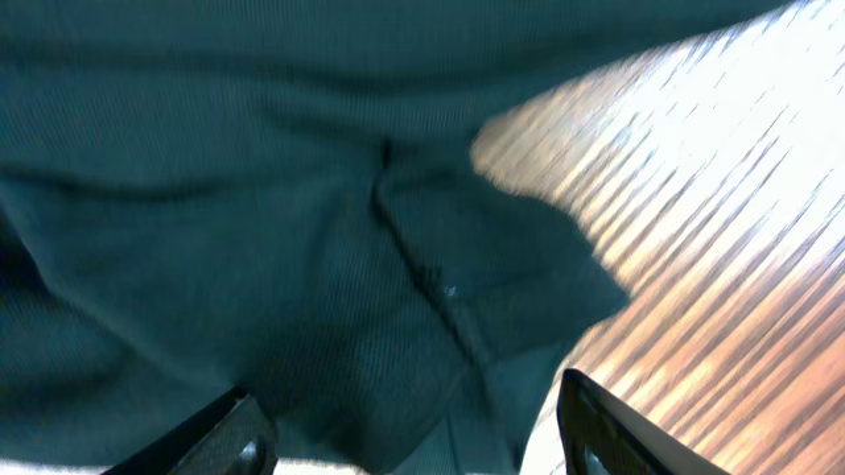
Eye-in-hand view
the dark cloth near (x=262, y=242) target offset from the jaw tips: left: 0.04 m, up: 0.02 m, forward: 0.03 m
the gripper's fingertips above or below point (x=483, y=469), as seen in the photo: above
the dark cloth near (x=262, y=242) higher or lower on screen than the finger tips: higher
